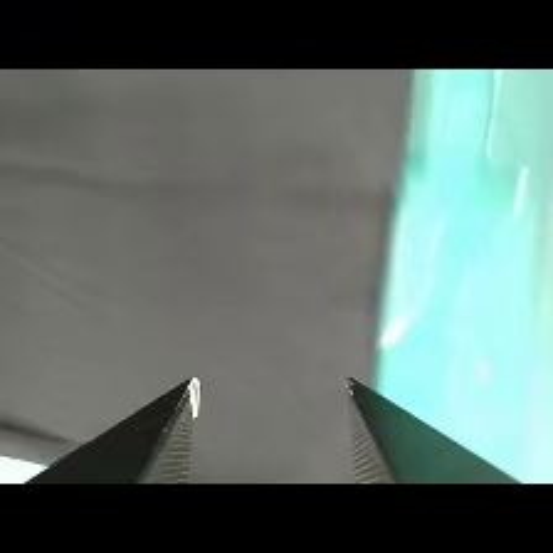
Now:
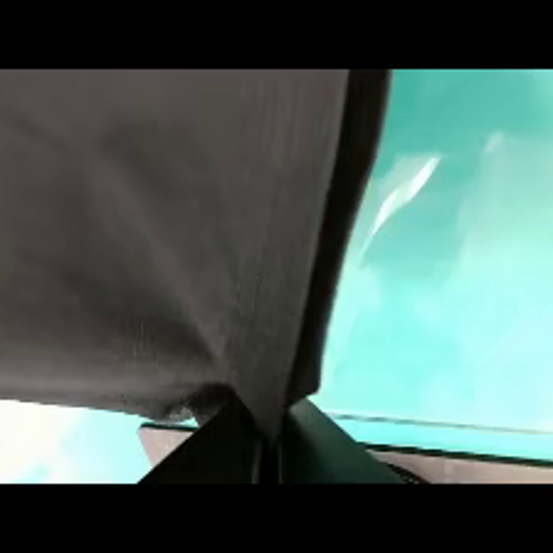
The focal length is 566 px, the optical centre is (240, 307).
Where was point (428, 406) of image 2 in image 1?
out of view
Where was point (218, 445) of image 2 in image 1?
on the gripper
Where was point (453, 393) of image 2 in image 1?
out of view
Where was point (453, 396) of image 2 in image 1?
out of view
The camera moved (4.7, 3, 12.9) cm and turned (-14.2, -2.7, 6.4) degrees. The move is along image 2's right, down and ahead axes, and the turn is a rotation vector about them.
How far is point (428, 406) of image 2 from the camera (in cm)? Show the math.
Match in image 1: out of view, so can't triangulate
Depth: about 26.3 cm
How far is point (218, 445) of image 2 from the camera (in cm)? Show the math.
Match in image 1: it moves with the camera, so can't triangulate
Depth: about 11.9 cm
